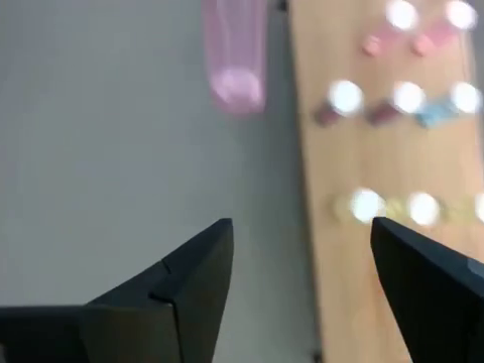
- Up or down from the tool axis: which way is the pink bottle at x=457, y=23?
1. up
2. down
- 1
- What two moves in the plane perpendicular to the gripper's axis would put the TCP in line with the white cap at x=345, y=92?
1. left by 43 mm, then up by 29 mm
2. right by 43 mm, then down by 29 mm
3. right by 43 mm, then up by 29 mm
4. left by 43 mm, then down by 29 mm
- 3
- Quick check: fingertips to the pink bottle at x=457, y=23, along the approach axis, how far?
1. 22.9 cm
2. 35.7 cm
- 1
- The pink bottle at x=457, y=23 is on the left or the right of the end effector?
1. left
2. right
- 2
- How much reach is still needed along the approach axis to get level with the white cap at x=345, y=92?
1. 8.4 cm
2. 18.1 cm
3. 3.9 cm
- 2
